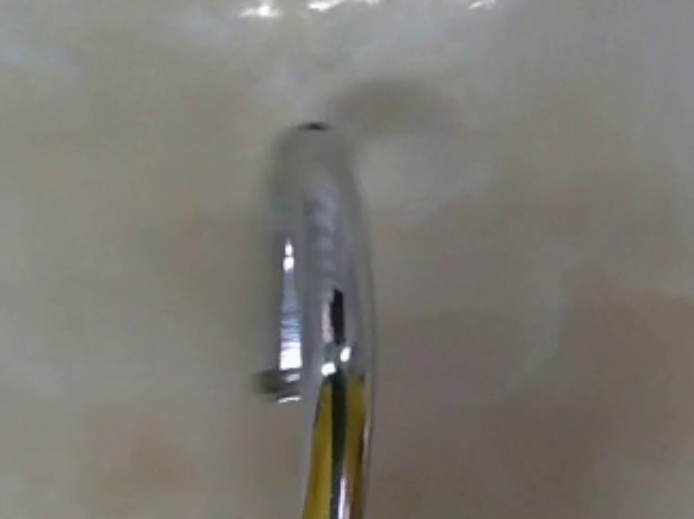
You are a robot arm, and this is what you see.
* **true distance the surface at column 96, row 420 to the surface at column 79, row 320:** 16 mm
* **distance camera to the surface at column 79, row 320:** 118 mm
* **the surface at column 96, row 420 observed depth:** 124 mm
* **the surface at column 603, row 511 observed depth:** 108 mm
* **range the surface at column 514, row 154 to the surface at column 282, row 439:** 52 mm
* **less depth (the surface at column 282, row 439 vs the surface at column 514, row 154):** the surface at column 514, row 154
* **depth at the surface at column 414, row 188:** 98 mm
* **the surface at column 377, row 262 z distance from camera:** 103 mm
